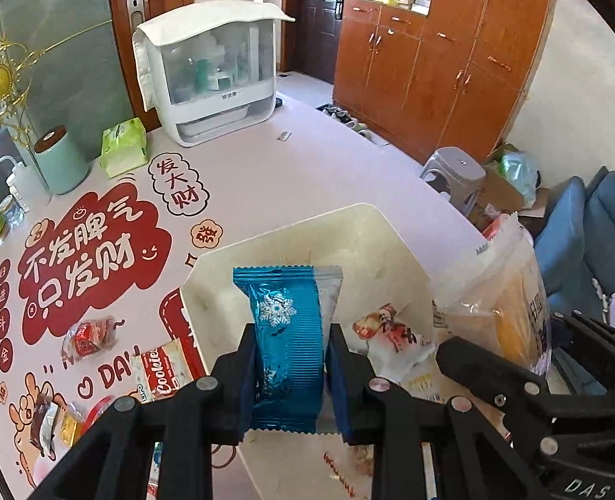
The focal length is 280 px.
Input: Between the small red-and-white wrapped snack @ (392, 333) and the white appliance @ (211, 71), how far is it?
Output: 0.535 m or so.
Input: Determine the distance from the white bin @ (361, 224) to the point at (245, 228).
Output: Around 0.170 m, point to point.
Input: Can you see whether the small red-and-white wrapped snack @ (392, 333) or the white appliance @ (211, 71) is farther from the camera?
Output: It's the white appliance.
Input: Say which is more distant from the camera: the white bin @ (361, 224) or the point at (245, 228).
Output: It's the point at (245, 228).
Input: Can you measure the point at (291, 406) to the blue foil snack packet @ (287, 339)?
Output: I'd say 0.027 m.
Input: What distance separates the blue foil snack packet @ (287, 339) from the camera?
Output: I'd estimate 0.103 m.
